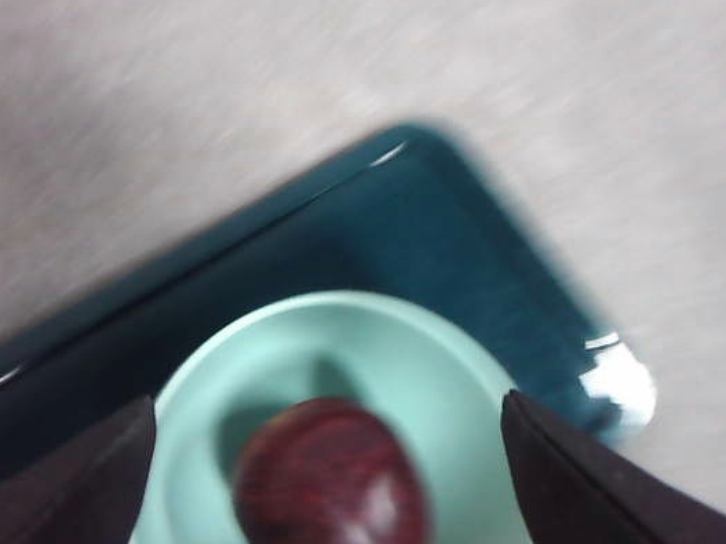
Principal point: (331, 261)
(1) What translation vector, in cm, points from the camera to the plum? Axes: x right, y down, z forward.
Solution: (0.0, 7.0, 17.8)
